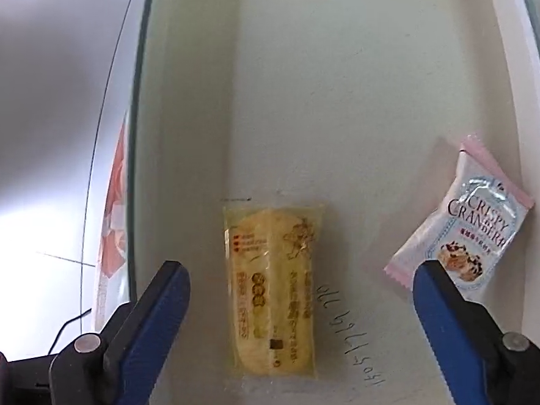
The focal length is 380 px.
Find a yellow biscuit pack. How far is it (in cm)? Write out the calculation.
Pixel: (272, 291)
Edges: (229, 290), (313, 290)
Apparent span = 313 − 229 = 84 px
Actual span ≈ 3.6 cm
Distance = focal length × actual span ÷ apparent span = 380 × 3.6 ÷ 84 = 16.3 cm
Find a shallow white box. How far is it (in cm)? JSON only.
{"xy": [361, 58], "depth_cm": 18.8}
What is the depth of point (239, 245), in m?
0.16
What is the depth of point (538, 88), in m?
0.17
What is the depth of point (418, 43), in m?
0.19
